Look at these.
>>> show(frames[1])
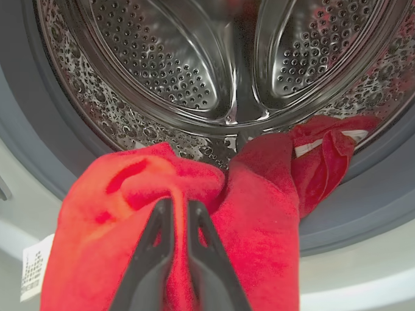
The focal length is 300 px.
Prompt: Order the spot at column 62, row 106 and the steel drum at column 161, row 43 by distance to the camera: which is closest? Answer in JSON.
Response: {"answer": "spot at column 62, row 106"}

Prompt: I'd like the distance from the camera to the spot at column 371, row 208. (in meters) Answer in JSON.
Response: {"answer_m": 0.236}

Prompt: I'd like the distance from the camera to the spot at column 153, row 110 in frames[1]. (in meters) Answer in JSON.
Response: {"answer_m": 0.571}

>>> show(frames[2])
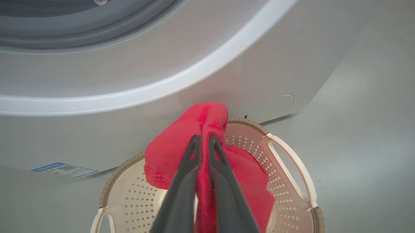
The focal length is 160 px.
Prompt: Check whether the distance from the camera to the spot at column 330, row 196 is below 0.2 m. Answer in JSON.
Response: {"answer": false}

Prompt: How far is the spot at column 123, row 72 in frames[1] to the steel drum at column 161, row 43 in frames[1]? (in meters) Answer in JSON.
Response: {"answer_m": 0.091}

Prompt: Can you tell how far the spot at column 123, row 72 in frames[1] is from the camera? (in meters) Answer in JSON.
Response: {"answer_m": 0.553}

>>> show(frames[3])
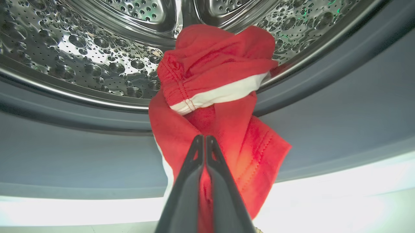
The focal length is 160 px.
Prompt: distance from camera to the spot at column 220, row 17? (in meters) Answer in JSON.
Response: {"answer_m": 0.362}

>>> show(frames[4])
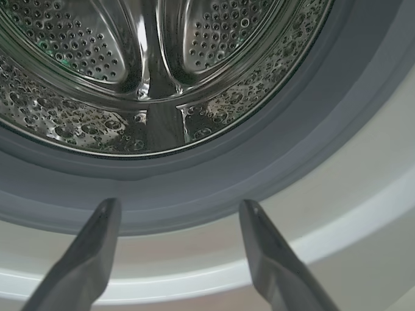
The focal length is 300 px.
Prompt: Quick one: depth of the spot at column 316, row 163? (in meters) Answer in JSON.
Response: {"answer_m": 0.208}

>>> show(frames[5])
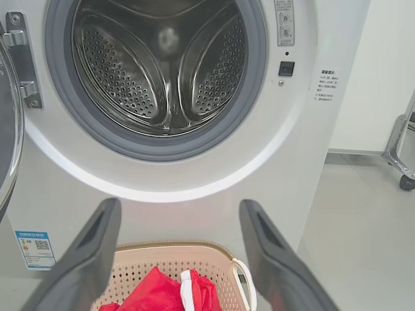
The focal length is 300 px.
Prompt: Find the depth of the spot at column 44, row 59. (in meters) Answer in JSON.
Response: {"answer_m": 0.457}

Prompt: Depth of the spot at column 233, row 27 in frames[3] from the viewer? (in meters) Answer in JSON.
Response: {"answer_m": 0.357}

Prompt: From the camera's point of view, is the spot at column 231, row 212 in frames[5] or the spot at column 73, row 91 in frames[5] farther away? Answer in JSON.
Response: {"answer": "spot at column 231, row 212 in frames[5]"}

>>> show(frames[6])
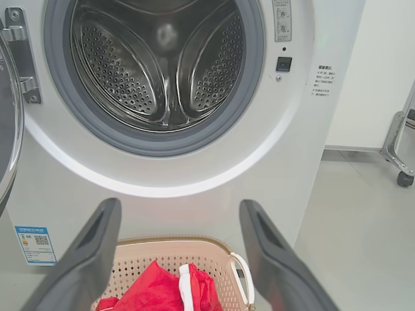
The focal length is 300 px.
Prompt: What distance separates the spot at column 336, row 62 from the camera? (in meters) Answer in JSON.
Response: {"answer_m": 0.479}

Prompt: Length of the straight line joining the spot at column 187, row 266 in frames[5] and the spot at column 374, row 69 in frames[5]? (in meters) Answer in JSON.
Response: {"answer_m": 0.990}

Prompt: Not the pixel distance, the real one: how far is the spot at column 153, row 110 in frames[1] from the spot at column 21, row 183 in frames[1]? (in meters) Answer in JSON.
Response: {"answer_m": 0.366}

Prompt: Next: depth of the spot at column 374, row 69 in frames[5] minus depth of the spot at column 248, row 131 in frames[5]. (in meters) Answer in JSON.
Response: {"answer_m": 0.605}

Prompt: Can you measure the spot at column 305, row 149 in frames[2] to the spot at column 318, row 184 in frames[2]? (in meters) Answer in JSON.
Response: {"answer_m": 0.090}

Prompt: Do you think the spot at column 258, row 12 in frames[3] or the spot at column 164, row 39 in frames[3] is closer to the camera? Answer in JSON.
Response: {"answer": "spot at column 258, row 12 in frames[3]"}

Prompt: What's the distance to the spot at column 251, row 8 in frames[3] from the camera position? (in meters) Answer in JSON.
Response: {"answer_m": 0.337}

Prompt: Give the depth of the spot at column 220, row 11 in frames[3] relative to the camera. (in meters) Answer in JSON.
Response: {"answer_m": 0.354}

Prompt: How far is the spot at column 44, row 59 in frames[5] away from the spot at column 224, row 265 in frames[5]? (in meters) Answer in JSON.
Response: {"answer_m": 0.479}

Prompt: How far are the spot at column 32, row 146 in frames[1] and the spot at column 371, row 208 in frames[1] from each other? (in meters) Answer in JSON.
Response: {"answer_m": 0.257}

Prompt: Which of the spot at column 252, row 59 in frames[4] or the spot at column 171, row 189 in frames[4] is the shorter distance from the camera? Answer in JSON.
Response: {"answer": "spot at column 171, row 189 in frames[4]"}

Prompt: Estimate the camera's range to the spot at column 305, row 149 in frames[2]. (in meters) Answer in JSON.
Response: {"answer_m": 0.413}

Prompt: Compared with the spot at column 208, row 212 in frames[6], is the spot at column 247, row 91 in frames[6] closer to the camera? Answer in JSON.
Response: {"answer": true}

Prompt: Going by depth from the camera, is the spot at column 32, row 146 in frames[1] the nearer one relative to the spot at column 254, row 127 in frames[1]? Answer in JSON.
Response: {"answer": true}

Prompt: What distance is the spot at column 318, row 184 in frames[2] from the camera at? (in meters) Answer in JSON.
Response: {"answer_m": 0.377}

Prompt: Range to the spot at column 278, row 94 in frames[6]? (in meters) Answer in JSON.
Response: {"answer_m": 0.505}

